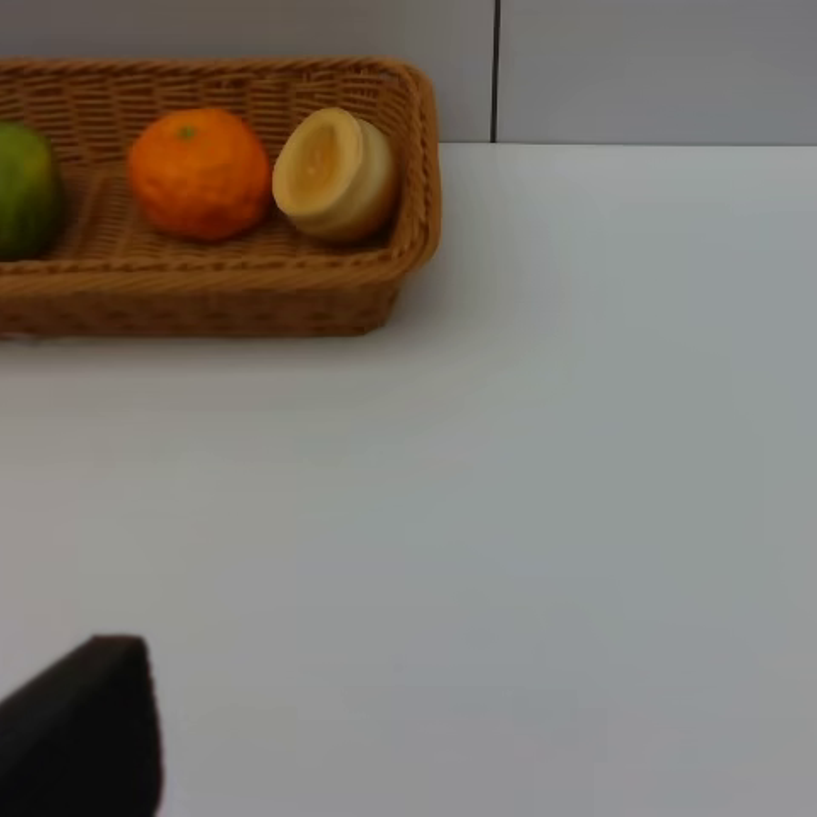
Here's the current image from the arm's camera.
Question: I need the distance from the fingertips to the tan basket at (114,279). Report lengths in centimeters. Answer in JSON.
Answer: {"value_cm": 41.6}

